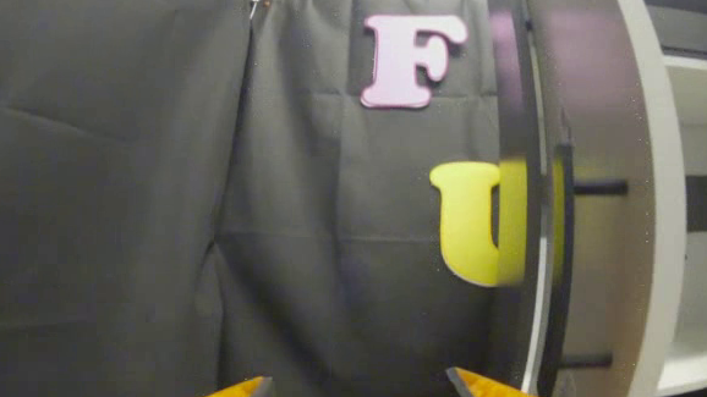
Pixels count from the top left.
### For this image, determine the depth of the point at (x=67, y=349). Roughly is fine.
about 51 cm

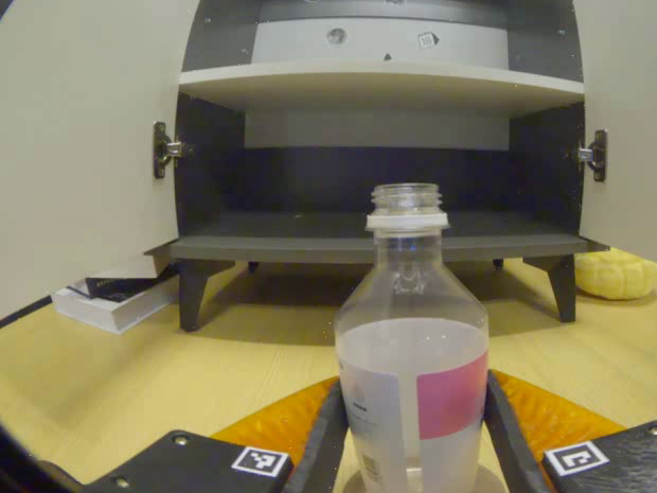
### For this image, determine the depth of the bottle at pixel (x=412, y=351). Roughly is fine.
about 10 cm

